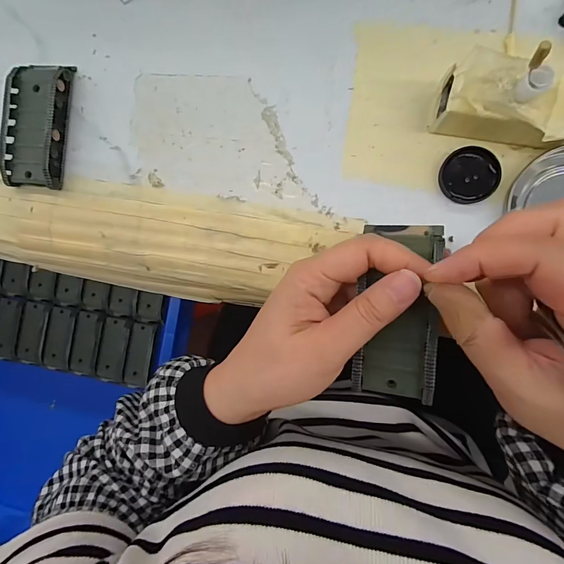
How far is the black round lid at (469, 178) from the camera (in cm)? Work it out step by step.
Endpoints: (437, 175), (501, 175)
True span ~ 4.2 cm
Span in the image = 501 - 437 = 64 px
Focal length ~ 360 px
Depth = focal length * true span / span in the image = 360 * 4.2 / 64 = 23.6 cm
